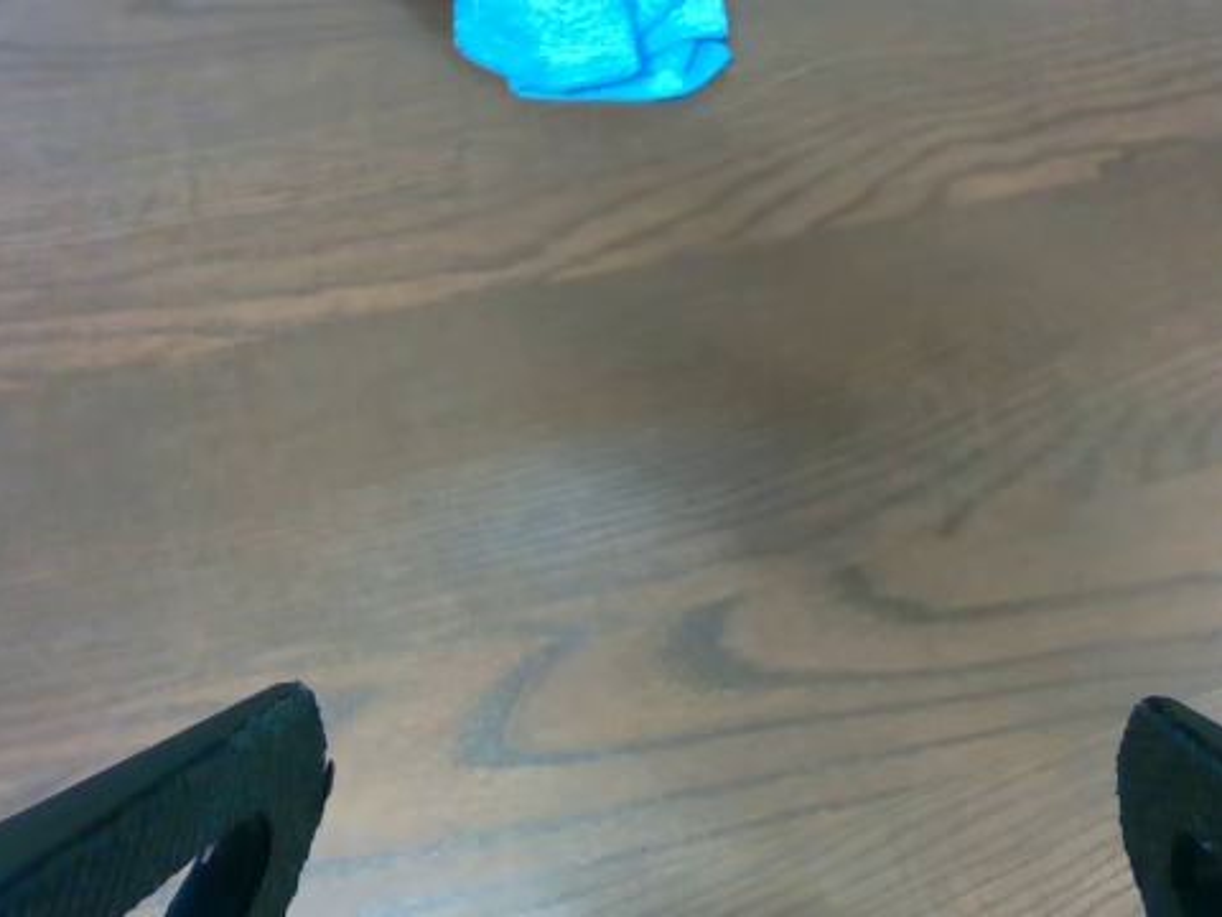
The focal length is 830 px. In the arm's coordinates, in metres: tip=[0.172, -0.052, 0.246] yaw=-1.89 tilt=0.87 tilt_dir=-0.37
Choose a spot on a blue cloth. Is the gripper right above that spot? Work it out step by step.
Blue cloth: pixel (579, 49)
Where the gripper would land: (680, 815)
Error right in the picture: about -0.064 m
Error up in the picture: about 0.377 m
Picture right, in the arm's axes = (cos(yaw), sin(yaw)) = (cos(-1.89), sin(-1.89)) = (-0.314, -0.949)
Picture up, in the arm's axes = (-sin(yaw), cos(yaw)) = (0.949, -0.314)
Move = error right * picture right + error up * picture up = -0.064 * (-0.314, -0.949) + 0.377 * (0.949, -0.314) = (0.378, -0.058) m
Goal = tip + move = (0.172, -0.052) + (0.378, -0.058) = (0.550, -0.110) m
Length of the move = sqrt(0.378^2 + (-0.058)^2) = 0.382 m
Lined up (within 0.02 m)? 0.382 >= 0.02, so no
